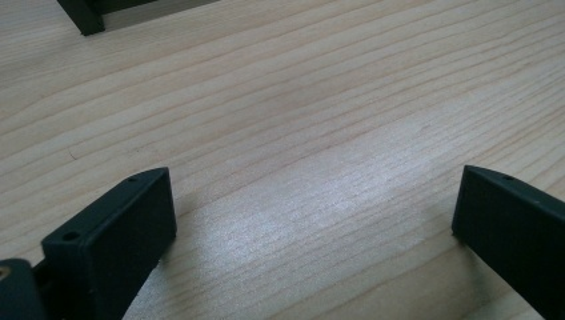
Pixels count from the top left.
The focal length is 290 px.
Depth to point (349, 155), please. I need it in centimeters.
Approximately 11.2 centimeters.
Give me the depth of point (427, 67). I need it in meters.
Approximately 0.130 meters.
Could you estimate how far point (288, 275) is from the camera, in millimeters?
Estimated at 94 millimeters.
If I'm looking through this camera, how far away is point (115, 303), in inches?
I'd say 2.4 inches.
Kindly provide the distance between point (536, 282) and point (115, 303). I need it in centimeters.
Just about 9.1 centimeters.
